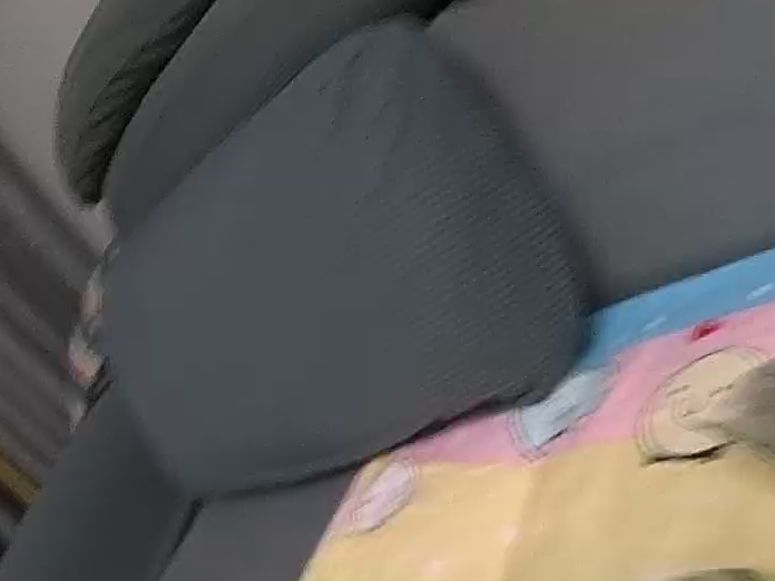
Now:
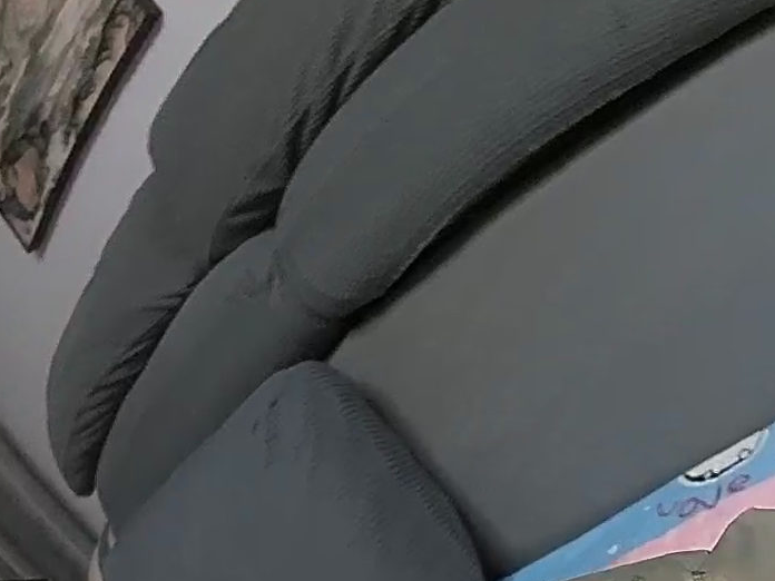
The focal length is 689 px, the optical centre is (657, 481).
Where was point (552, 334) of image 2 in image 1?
[727, 29]
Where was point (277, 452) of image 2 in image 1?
[349, 119]
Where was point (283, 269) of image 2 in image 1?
out of view
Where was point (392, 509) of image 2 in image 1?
[489, 202]
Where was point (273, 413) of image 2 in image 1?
[350, 73]
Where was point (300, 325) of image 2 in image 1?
out of view
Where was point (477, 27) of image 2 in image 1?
out of view
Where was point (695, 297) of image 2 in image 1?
out of view
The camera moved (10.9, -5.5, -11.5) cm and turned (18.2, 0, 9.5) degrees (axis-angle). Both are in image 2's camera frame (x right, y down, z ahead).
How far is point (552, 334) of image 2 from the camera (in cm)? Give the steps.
Same point in image 1: (727, 29)
Lens distortion: too large to triangulate
Depth by eye ≈ 64.6 cm
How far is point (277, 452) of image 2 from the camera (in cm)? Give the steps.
Same point in image 1: (349, 119)
Lens distortion: too large to triangulate
Depth by eye ≈ 58.9 cm
